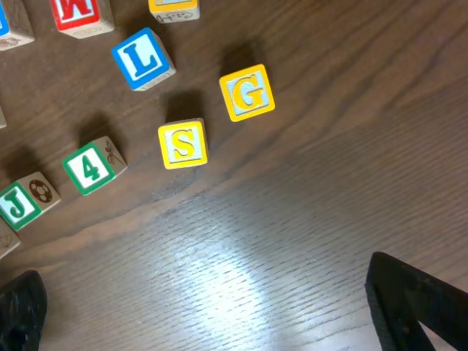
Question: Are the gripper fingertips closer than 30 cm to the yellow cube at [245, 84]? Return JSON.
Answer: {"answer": true}

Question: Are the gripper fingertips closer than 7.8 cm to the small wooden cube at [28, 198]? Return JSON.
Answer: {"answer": false}

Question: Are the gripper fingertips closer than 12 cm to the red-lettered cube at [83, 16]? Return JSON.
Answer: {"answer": false}

